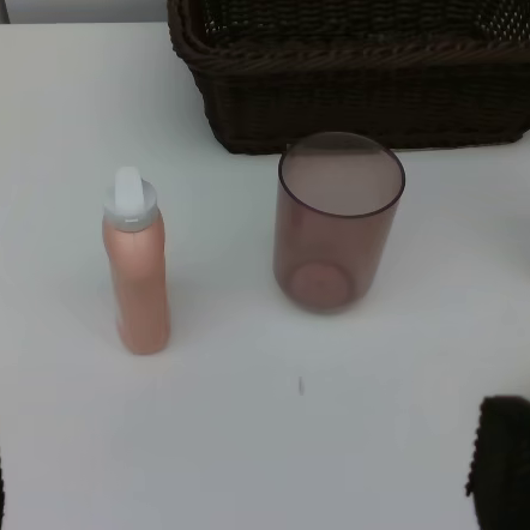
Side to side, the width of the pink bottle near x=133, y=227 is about 3 cm.
